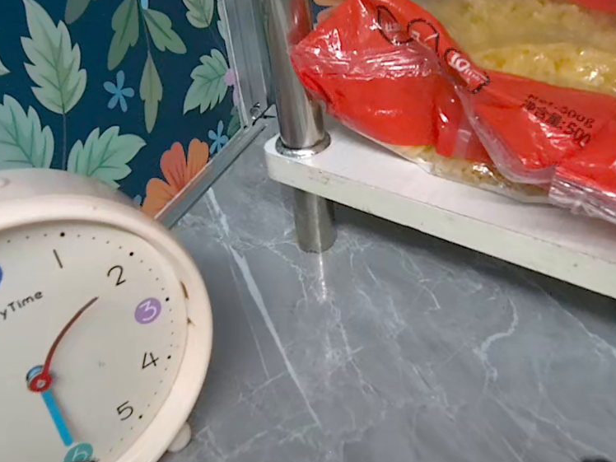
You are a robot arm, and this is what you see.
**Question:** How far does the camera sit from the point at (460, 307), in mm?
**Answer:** Looks like 287 mm.

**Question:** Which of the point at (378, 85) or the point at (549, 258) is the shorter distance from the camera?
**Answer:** That's the point at (549, 258).

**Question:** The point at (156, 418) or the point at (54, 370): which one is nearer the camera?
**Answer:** The point at (54, 370), I think.

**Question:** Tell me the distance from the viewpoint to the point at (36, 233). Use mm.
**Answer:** Depth: 182 mm.

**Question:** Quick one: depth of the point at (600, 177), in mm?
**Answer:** Estimated at 175 mm.

